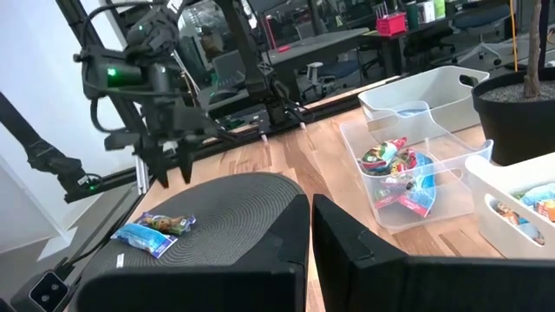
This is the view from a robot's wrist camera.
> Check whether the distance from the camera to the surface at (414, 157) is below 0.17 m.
Nope
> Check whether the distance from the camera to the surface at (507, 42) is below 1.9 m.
Nope
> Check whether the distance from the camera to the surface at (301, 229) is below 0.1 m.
Yep
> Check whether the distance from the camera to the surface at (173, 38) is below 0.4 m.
Nope
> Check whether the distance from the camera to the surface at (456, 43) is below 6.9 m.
Yep
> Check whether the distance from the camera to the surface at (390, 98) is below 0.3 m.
Nope
